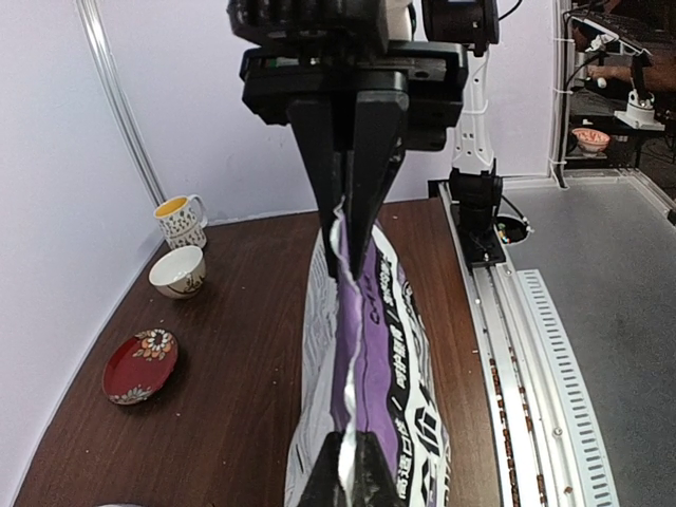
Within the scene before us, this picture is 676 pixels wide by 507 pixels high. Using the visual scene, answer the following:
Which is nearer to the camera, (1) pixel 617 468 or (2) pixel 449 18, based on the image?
(1) pixel 617 468

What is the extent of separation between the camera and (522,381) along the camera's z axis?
38.8cm

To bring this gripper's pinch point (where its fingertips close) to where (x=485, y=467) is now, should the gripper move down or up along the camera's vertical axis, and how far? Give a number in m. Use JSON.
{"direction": "down", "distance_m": 0.164}

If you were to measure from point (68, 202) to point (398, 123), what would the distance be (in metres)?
0.749

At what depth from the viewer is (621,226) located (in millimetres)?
567

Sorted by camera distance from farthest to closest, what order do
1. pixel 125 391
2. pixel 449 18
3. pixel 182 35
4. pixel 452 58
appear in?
pixel 182 35 → pixel 125 391 → pixel 449 18 → pixel 452 58

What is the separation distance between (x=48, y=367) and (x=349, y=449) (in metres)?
0.709

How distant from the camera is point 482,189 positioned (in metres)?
0.526

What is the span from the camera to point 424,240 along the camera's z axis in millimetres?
651

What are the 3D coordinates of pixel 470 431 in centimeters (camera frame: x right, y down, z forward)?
(14.0, 19.0, 35.7)

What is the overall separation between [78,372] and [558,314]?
836 mm

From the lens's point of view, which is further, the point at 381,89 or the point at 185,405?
the point at 185,405

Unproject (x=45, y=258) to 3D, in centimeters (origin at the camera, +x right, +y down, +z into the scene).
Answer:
(-57.8, -1.2, 51.2)

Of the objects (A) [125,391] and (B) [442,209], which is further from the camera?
(B) [442,209]

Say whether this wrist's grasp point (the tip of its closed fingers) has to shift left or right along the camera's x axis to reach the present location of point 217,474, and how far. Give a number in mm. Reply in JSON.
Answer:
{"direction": "left", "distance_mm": 159}

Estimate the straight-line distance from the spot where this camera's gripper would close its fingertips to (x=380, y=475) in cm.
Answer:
2.6

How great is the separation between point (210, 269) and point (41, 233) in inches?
14.47

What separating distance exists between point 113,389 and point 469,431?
0.533m

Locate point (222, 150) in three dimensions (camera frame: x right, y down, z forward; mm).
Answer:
(-303, -275, 795)

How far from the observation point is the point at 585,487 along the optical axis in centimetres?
26.4

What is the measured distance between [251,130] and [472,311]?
0.612 m

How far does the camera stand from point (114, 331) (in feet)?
1.978

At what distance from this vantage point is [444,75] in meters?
0.138

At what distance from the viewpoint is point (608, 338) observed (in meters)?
0.395

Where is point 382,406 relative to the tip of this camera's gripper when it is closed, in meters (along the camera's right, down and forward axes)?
(0.013, 0.005, 0.043)

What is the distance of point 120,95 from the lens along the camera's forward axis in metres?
0.696

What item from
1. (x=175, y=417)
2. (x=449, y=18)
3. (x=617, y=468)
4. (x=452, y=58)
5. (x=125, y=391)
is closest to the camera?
(x=452, y=58)
